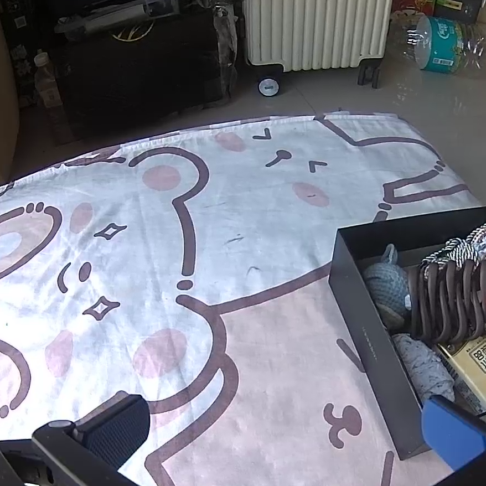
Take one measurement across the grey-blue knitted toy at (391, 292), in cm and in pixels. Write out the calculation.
Actual size ≈ 5.4 cm
Endpoints: (378, 261), (404, 323)
Apparent size = √((404 − 378)² + (323 − 261)²) = 67 px
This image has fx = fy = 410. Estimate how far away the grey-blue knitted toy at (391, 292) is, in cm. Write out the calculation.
Distance from the camera = focal length × actual size ÷ apparent size = 410 × 5.4 ÷ 67 = 33.0 cm
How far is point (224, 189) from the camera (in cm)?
45.1
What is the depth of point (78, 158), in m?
0.474
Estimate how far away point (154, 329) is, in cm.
34.7
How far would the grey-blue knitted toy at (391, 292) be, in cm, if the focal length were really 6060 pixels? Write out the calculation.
Distance from the camera = focal length × actual size ÷ apparent size = 6060 × 5.4 ÷ 67 = 488.4 cm
